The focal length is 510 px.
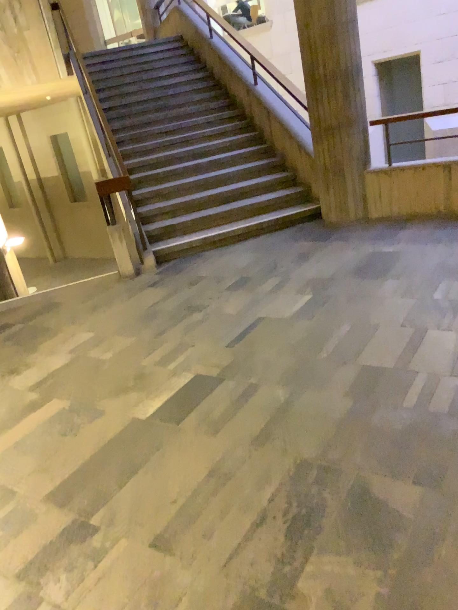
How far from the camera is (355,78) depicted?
15.4 ft

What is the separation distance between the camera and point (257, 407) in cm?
244

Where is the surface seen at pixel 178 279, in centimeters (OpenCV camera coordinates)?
(-44, -17, 451)

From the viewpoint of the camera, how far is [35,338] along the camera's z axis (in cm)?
390

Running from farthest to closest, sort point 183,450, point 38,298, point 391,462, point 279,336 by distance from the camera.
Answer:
1. point 38,298
2. point 279,336
3. point 183,450
4. point 391,462

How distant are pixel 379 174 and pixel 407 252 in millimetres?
1269

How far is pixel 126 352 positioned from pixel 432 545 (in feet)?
7.23

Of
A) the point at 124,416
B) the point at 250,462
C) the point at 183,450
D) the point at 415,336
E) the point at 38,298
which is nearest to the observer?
the point at 250,462

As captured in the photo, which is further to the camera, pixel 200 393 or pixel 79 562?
pixel 200 393

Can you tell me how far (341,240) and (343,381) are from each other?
7.80 ft

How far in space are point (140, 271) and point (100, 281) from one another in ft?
1.32

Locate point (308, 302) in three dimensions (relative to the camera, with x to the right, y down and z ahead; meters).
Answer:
(0.55, 0.03, 3.49)

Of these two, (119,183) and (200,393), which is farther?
(119,183)

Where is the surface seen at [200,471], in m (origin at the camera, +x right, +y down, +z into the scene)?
(-0.11, 0.72, 2.09)

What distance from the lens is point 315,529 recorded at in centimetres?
171

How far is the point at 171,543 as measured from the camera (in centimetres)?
177

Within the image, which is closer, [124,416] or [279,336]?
[124,416]

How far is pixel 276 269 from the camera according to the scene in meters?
4.25

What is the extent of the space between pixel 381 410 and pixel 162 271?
2967mm

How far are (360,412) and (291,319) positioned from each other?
112 cm

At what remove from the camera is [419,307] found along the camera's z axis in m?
3.09

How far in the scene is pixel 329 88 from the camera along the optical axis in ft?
15.4

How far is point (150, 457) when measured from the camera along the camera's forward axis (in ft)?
7.34
